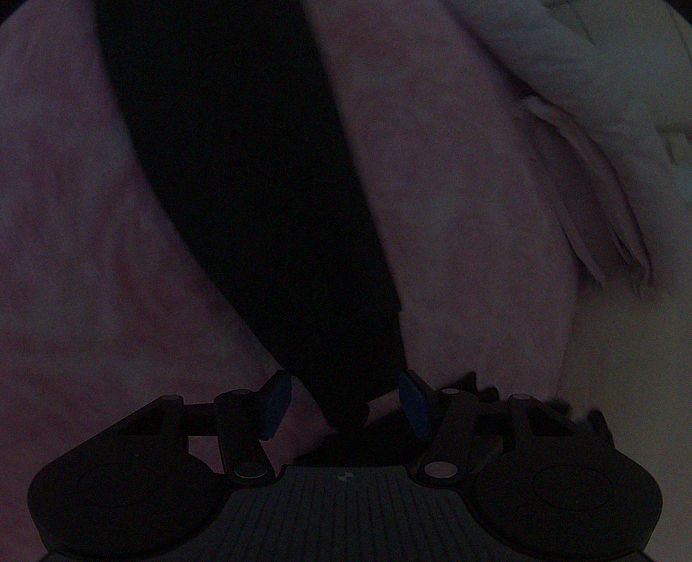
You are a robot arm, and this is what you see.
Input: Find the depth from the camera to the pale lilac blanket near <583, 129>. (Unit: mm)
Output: approx. 364 mm
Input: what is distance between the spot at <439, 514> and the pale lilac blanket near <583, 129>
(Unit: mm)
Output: approx. 594 mm
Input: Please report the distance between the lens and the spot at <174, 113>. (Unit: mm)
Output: approx. 134 mm
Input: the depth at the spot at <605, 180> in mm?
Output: approx. 396 mm
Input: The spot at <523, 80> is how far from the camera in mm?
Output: approx. 392 mm
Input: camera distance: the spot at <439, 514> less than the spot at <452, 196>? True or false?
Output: true
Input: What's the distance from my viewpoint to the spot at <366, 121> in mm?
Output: approx. 238 mm
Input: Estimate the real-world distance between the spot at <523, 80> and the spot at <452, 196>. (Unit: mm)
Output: approx. 351 mm
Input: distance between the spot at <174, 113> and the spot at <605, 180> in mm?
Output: approx. 628 mm
